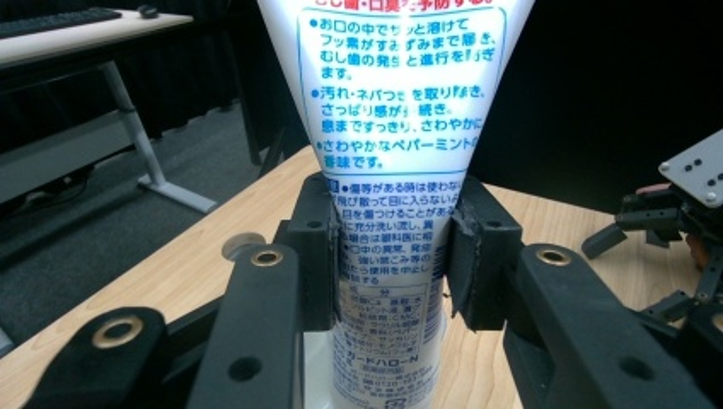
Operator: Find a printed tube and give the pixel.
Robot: (387, 222)
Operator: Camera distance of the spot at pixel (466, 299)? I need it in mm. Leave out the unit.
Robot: 88
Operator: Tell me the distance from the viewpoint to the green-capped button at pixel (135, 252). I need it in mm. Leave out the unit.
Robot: can't see any green-capped button
